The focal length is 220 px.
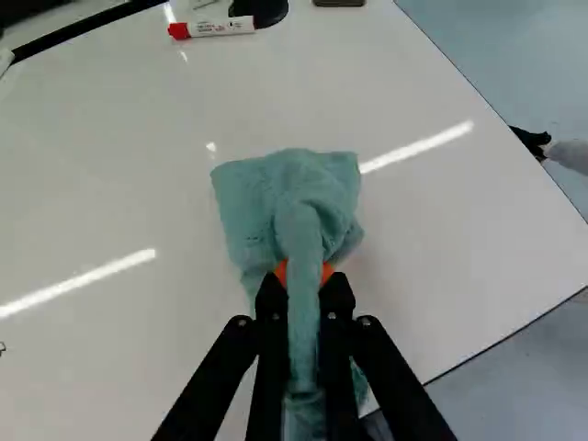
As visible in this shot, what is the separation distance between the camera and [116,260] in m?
0.218

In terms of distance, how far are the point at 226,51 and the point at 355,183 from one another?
28.5cm

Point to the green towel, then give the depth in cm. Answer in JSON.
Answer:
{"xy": [289, 193], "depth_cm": 14.7}

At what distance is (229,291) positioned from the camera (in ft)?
0.679

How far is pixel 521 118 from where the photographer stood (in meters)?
1.218

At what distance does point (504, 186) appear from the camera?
0.230 m

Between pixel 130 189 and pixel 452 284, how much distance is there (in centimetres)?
34.6

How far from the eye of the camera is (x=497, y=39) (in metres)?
1.387

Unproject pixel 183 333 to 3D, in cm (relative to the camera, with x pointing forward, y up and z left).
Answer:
(19.7, -9.5, 10.8)

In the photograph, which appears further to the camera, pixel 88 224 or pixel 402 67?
pixel 402 67

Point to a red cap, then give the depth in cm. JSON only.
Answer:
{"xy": [178, 31], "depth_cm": 29.7}

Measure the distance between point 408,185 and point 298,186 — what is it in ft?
0.473

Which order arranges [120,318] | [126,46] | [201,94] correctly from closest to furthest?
[120,318]
[201,94]
[126,46]

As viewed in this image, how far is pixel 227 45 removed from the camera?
11.79 inches

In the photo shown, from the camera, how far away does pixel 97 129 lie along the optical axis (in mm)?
266

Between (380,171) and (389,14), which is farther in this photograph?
(389,14)

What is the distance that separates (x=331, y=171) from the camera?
16.3 cm

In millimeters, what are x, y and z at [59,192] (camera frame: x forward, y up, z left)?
(242, 41, 276)

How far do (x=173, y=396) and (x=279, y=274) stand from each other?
0.160 m
